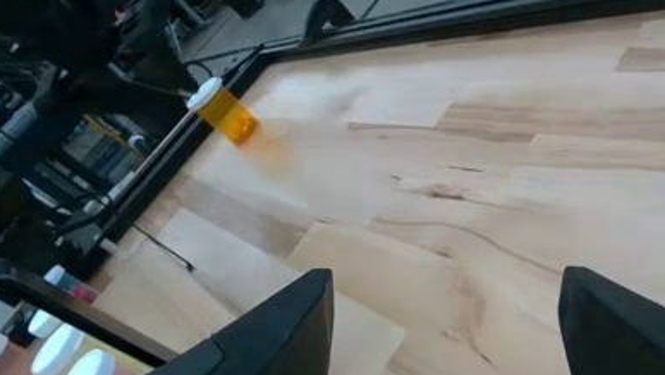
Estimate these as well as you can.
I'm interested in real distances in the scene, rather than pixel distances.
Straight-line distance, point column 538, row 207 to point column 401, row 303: 9 centimeters.
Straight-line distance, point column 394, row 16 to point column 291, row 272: 29 centimeters.
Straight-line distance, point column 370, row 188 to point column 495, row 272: 14 centimeters.
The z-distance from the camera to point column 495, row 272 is 26 centimeters.
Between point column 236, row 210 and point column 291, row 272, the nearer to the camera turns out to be point column 291, row 272.
